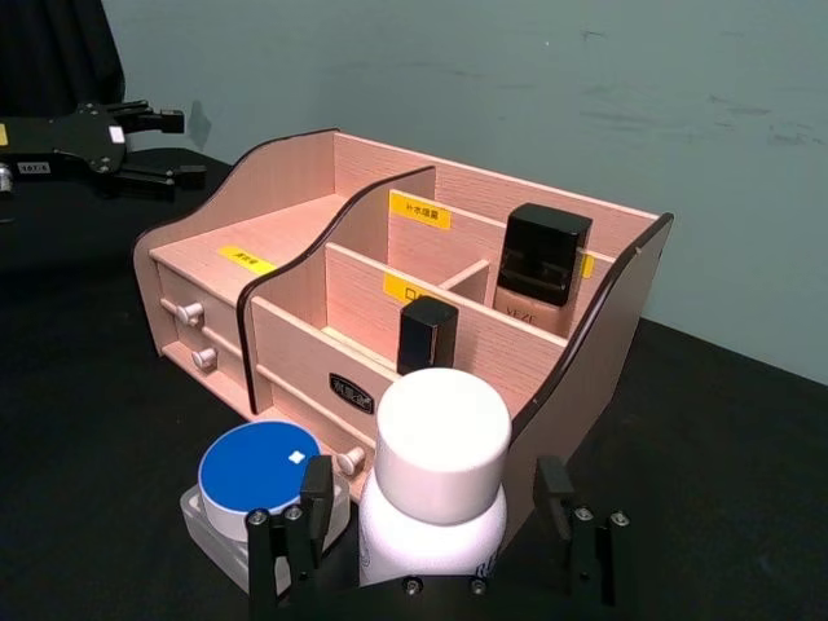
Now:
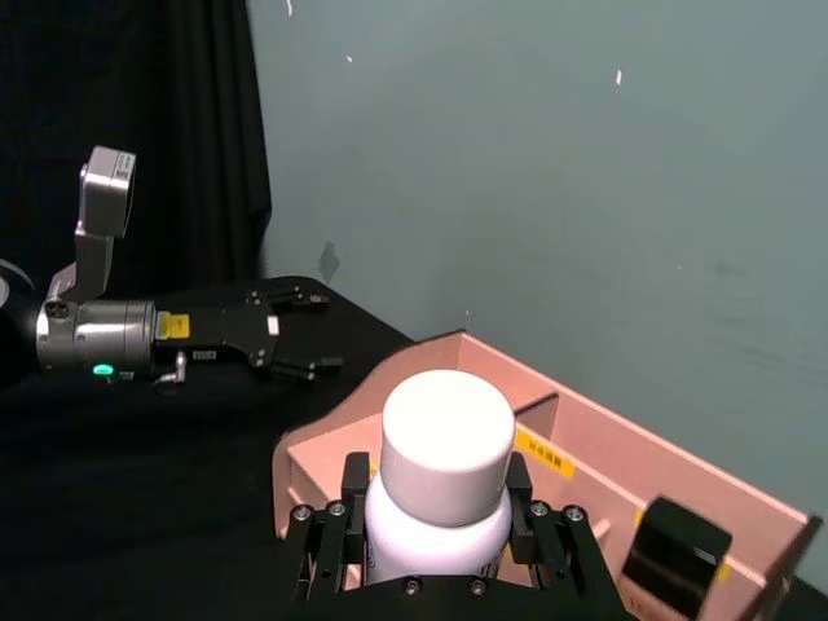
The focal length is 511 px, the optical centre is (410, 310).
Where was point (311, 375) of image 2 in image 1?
[169, 181]
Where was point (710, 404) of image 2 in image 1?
[584, 181]
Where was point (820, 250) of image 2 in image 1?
out of view
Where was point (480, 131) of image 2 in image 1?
out of view
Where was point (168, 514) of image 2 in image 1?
[32, 352]
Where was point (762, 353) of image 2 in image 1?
[626, 116]
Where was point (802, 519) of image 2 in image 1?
[654, 217]
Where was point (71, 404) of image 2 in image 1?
out of view
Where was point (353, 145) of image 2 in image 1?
out of view
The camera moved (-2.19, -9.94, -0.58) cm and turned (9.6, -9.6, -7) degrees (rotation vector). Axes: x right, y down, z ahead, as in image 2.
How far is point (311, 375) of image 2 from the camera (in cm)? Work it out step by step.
In image 1: (169, 181)
Lens distortion: small
Without the rotation = (169, 181) rotated by (-9.6, 9.6, 7) degrees = (283, 253)
Shift in y = 253 - 375 = -122 px
Pixels from centre = 253 - 310 = -57 px
Depth = (focal length * move down - pixels from centre * move ahead) / shift = (511 * (-9.94) - (-57) * (-0.58)) / (-122) = (-5079.34 - 33.06) / (-122) = -5112.4 / (-122) = 41.9 cm
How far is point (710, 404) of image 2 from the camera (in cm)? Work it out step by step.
In image 1: (584, 181)
Lens distortion: small
Without the rotation = (584, 181) rotated by (-9.6, 9.6, 7) degrees = (691, 291)
Shift in y = 291 - 404 = -113 px
Pixels from centre = 291 - 310 = -19 px
Depth = (focal length * move down - pixels from centre * move ahead) / shift = (511 * (-9.94) - (-19) * (-0.58)) / (-113) = (-5079.34 - 11.02) / (-113) = -5090.36 / (-113) = 45.0 cm
